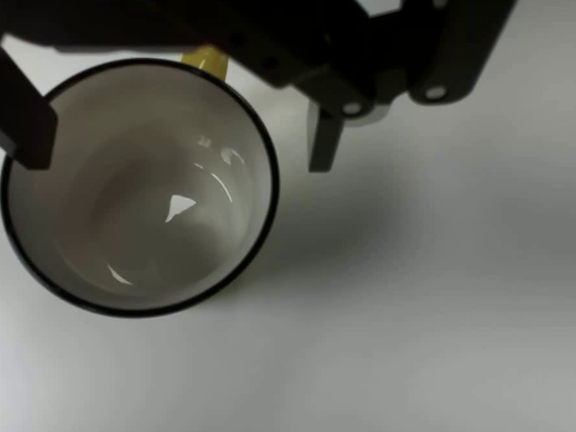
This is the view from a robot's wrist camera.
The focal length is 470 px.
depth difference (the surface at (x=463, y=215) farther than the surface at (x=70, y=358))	5.0 cm
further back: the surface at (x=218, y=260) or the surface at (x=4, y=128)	the surface at (x=218, y=260)
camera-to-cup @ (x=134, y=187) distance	23.9 cm
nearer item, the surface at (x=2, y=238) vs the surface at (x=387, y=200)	the surface at (x=2, y=238)
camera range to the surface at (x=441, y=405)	23.9 cm
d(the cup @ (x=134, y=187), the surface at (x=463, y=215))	17.9 cm
